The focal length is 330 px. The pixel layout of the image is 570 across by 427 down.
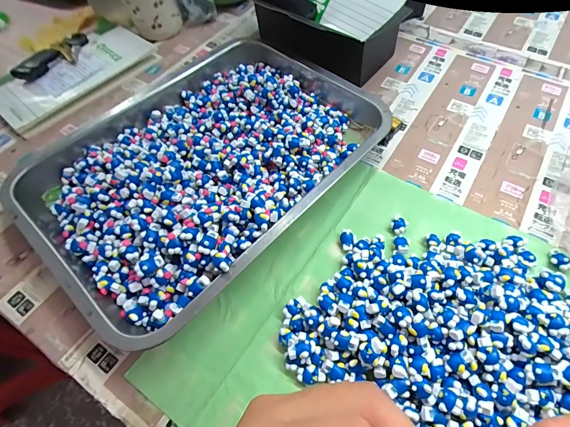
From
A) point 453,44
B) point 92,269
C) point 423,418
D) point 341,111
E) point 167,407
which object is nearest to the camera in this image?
point 423,418

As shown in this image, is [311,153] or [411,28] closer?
[311,153]

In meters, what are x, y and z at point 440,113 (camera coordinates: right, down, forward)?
(0.201, -0.129, 0.403)

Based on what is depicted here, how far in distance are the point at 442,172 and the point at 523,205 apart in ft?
0.293

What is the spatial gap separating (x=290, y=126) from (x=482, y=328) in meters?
0.276

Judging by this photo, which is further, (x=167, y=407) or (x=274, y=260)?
(x=274, y=260)

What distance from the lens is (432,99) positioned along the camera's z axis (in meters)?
0.418

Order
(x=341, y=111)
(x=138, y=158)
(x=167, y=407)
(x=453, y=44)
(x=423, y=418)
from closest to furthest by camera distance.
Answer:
(x=423, y=418) < (x=167, y=407) < (x=138, y=158) < (x=341, y=111) < (x=453, y=44)

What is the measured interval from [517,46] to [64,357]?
66.9 cm

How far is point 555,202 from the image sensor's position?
12.46 inches

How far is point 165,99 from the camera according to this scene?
1.398 feet

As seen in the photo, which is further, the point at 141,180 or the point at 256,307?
the point at 141,180

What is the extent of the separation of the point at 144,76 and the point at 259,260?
0.315 m

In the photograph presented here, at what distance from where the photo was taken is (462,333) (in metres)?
0.229

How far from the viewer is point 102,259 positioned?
30.7 cm

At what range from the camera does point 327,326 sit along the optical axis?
10.21 inches

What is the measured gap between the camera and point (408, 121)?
0.402m

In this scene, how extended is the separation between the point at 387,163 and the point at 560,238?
0.616 ft

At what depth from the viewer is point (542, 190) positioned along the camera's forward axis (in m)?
0.327

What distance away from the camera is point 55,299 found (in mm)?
336

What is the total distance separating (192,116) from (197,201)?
0.136 meters

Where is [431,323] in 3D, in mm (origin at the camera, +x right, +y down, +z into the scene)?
(114, 85, 243)

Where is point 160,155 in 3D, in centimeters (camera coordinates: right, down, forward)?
(-12.6, -6.0, 35.6)
